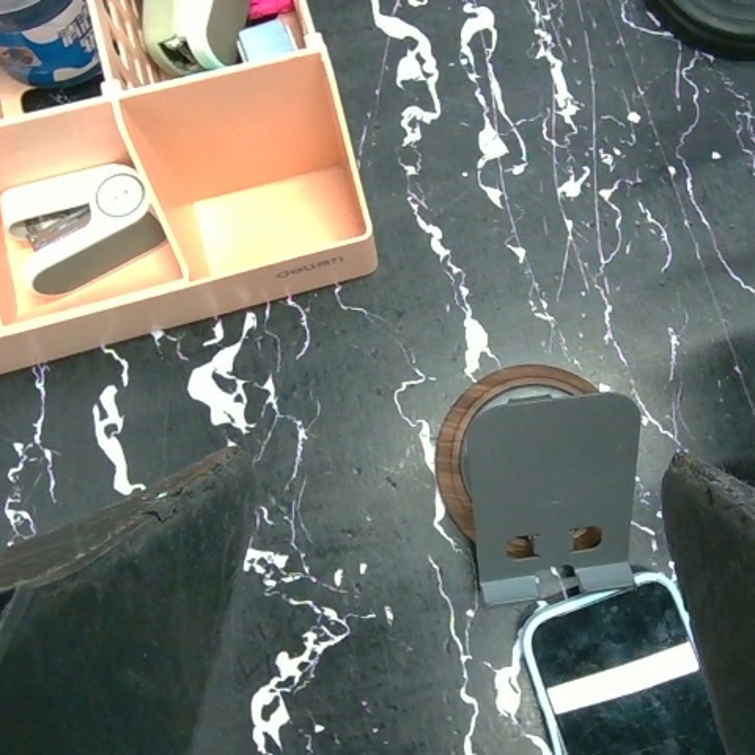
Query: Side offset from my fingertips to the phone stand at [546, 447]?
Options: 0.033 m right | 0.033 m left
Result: 0.033 m right
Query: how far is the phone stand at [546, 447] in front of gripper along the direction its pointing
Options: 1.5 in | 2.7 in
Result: 2.7 in
